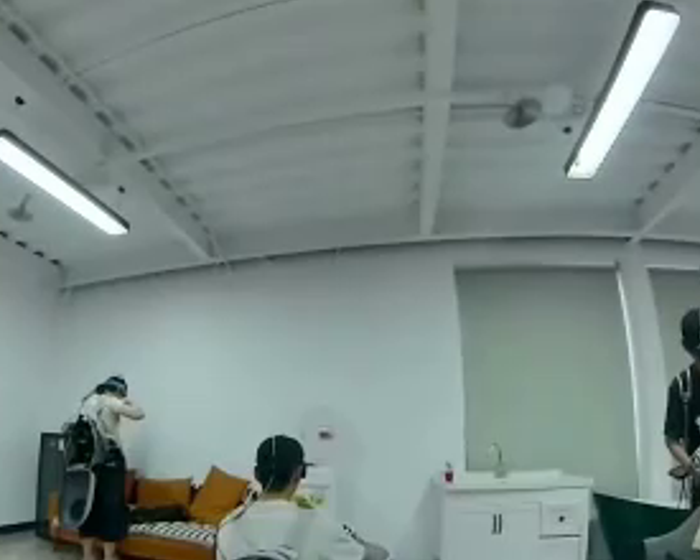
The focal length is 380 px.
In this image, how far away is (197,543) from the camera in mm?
2004

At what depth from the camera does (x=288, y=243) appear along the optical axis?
3.328 m

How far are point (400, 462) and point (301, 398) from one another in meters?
0.929

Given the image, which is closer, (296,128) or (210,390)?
(296,128)

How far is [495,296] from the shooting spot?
126.89 inches

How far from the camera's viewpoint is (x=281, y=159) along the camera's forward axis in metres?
2.577

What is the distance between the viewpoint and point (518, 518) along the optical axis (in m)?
2.064

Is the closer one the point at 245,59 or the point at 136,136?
the point at 245,59

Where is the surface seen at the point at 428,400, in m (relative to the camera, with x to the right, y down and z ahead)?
(0.628, 0.904, 2.868)

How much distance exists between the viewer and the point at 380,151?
2.574m

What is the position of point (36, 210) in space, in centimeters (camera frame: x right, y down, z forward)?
(-254.3, -74.3, 265.6)

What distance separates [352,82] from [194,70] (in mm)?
805

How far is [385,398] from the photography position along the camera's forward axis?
2896 mm

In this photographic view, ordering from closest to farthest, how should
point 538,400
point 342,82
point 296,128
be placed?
point 342,82 → point 296,128 → point 538,400

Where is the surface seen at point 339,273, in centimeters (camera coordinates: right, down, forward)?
(-8.5, -5.8, 336.4)

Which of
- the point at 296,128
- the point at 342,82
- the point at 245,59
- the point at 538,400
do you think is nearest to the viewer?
the point at 245,59

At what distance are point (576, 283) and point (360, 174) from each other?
80.85 inches

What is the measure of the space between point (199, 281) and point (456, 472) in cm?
278.6

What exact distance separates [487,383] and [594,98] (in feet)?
6.730

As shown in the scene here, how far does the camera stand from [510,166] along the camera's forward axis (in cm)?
271.7

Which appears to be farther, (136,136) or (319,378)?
(319,378)

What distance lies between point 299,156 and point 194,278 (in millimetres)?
1653

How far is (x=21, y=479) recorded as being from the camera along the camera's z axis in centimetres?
255.7
